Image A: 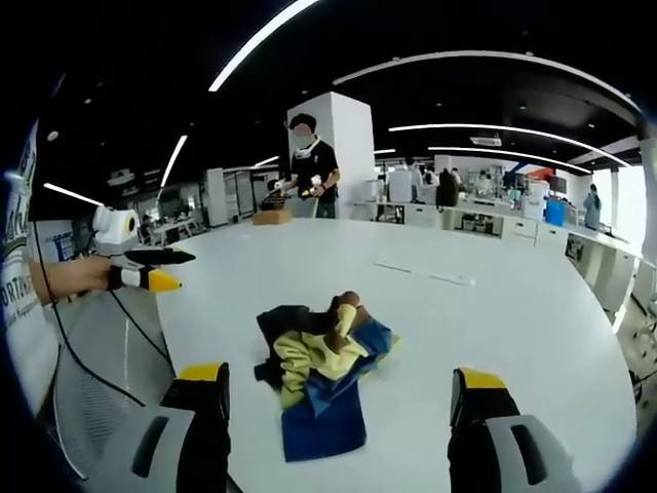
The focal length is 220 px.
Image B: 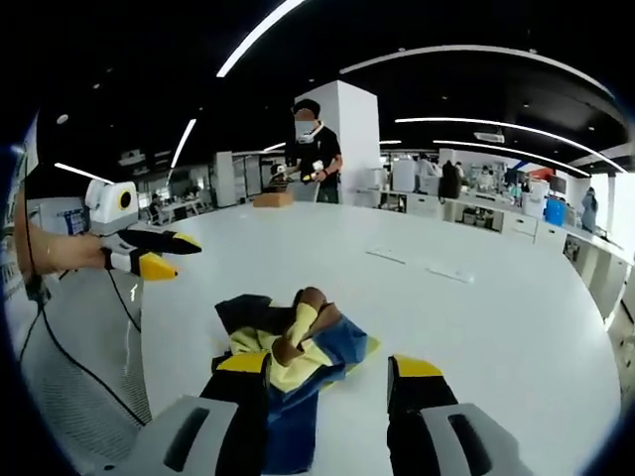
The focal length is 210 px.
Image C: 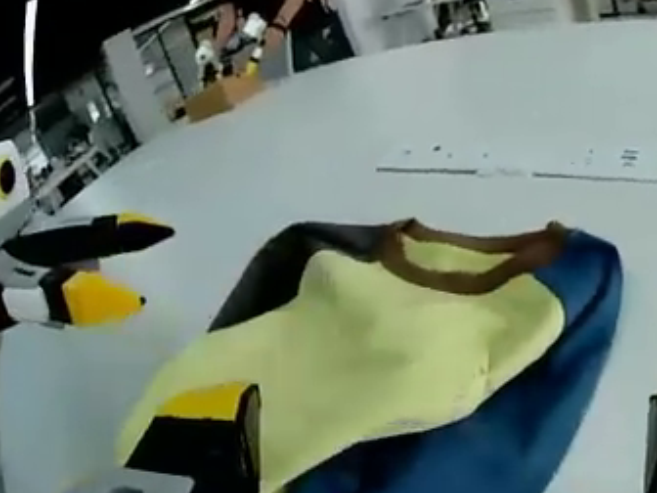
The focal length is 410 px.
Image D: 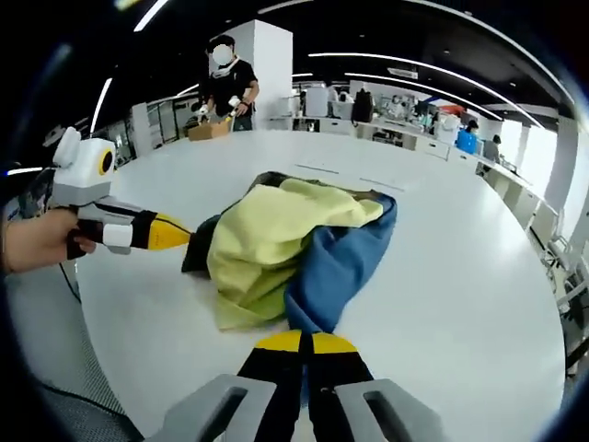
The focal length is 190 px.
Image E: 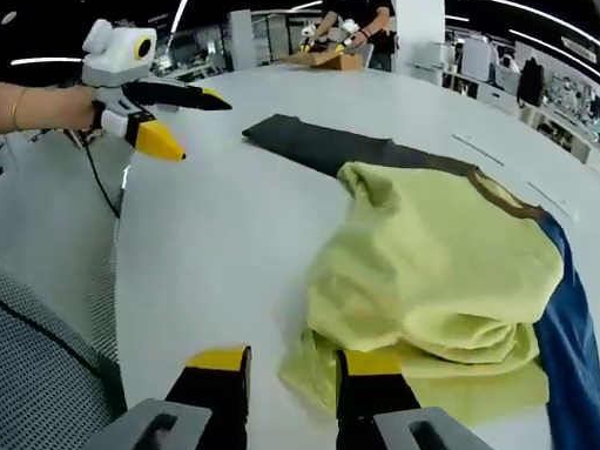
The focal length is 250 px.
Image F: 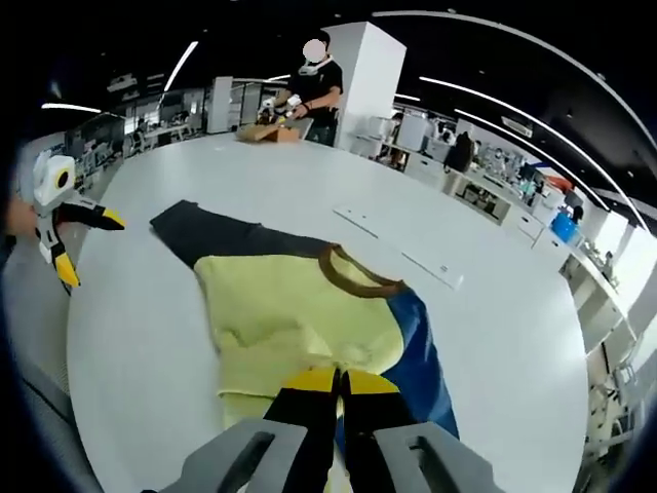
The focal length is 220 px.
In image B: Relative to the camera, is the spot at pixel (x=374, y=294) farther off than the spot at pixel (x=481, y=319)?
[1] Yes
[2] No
[1] Yes
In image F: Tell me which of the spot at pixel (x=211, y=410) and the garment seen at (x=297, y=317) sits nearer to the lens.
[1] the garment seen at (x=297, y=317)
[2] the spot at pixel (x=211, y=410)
[2] the spot at pixel (x=211, y=410)
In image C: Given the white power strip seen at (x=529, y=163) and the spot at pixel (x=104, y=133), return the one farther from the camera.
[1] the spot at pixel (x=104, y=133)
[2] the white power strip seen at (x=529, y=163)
[1] the spot at pixel (x=104, y=133)
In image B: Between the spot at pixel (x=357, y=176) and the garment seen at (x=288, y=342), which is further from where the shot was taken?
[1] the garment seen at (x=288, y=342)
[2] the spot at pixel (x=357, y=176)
[2] the spot at pixel (x=357, y=176)
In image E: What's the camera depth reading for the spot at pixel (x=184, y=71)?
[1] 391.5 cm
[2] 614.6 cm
[1] 391.5 cm
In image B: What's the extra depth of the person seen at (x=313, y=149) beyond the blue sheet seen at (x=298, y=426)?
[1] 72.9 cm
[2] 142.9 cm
[2] 142.9 cm
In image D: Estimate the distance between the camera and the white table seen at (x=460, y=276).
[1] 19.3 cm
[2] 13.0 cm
[1] 19.3 cm
